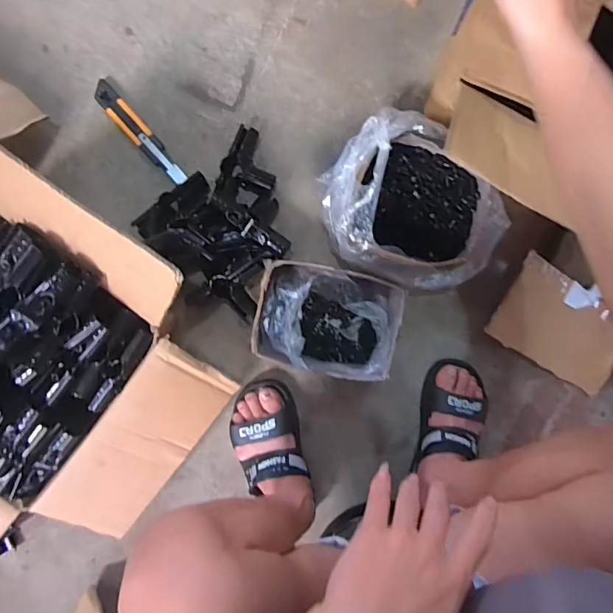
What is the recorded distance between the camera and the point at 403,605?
11.17 inches

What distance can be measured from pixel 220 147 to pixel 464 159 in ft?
1.196

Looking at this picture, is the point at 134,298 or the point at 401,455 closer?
the point at 134,298

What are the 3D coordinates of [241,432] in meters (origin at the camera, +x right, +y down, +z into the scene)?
(-0.103, 0.198, 0.714)

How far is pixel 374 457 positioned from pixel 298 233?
401 mm

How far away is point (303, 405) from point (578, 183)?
529 mm

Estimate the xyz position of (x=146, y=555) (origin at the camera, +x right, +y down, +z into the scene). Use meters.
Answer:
(-0.128, 0.199, 0.363)

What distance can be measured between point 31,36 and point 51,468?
62.7 centimetres

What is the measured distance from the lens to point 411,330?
0.755m

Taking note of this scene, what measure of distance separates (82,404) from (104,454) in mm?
79

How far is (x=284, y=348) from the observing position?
623mm

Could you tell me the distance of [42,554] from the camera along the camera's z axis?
2.504ft

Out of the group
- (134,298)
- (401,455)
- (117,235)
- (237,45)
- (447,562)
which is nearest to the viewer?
(447,562)

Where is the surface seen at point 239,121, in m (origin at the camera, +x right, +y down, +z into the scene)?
(-0.102, -0.283, 0.692)

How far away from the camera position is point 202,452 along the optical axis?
2.524ft

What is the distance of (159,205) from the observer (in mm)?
670

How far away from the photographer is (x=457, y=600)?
0.295m

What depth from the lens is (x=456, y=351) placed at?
769mm

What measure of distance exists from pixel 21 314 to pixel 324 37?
22.68 inches

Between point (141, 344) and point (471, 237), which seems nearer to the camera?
point (141, 344)

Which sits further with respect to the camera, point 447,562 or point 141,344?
point 141,344

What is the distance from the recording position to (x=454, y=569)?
0.302m

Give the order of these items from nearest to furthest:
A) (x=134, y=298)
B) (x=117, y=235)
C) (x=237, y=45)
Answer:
(x=117, y=235), (x=134, y=298), (x=237, y=45)
